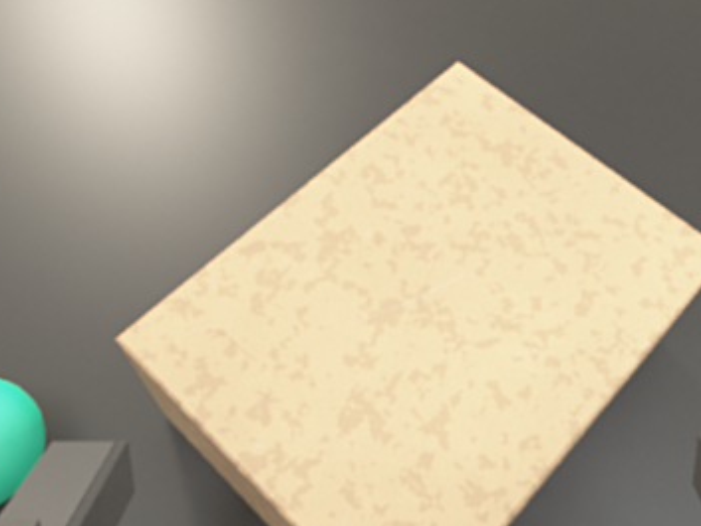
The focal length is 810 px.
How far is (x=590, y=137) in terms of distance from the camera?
0.947ft

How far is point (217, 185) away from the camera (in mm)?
281

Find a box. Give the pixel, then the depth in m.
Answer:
[420,342], 0.191 m

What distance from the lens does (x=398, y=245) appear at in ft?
0.67

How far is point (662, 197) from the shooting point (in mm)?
276

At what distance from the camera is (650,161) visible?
0.28 m

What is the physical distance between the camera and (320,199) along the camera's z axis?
0.689 feet

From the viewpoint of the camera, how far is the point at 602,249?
0.661 ft

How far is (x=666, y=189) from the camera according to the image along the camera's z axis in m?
0.28
